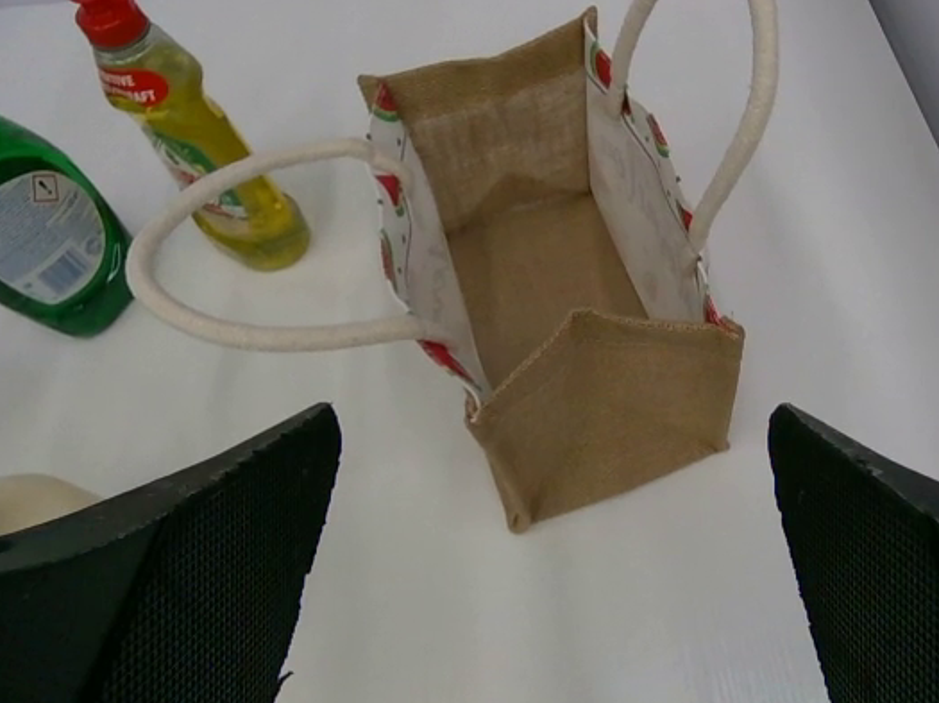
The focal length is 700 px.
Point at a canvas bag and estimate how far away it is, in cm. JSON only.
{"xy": [544, 238], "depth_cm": 49.7}
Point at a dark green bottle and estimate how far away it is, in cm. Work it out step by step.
Pixel: (59, 238)
Edge pixels: (62, 154), (62, 331)
Size in the image = 331 - 154 = 177 px
Real size ~ 11.5 cm
Depth = focal length * real size / size in the image = 700 * 11.5 / 177 = 45.5 cm
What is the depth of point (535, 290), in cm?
47.6
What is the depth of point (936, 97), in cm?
57.2
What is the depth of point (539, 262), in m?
0.488
